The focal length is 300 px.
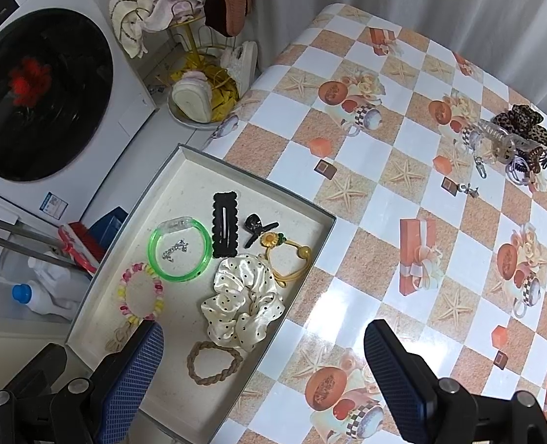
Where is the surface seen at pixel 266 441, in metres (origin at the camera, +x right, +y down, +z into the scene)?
(-0.005, 0.244, 0.271)

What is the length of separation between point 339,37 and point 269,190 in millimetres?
344

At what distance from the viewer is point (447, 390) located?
2.52 inches

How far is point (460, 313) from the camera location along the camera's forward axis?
30.9cm

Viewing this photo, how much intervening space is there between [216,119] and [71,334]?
943 millimetres

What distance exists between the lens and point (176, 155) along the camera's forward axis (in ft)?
1.17

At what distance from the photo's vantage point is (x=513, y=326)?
29.5cm

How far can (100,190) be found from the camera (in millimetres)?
1009

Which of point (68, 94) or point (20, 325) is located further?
point (68, 94)

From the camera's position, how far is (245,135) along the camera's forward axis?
1.288ft

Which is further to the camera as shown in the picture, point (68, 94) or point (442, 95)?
point (68, 94)

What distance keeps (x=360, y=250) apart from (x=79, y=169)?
92.2 cm

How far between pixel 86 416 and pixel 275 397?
27.5 cm

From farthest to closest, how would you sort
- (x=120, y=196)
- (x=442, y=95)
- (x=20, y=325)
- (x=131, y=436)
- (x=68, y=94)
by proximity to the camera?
(x=120, y=196) > (x=131, y=436) > (x=68, y=94) > (x=20, y=325) > (x=442, y=95)

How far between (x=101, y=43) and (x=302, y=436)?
101.8 cm

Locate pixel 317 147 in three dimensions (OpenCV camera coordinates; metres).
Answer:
(0.058, -0.097, 0.384)

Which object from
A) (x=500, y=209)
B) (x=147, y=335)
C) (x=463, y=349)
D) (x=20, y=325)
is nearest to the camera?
(x=147, y=335)

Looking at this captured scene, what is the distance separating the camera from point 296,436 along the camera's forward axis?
0.894 ft

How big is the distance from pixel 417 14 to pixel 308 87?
0.51 m

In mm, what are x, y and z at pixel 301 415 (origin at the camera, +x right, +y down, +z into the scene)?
(33, 212, 281)

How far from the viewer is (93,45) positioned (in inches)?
25.33

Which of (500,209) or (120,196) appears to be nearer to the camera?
(500,209)

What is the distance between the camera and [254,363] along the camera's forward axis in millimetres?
298
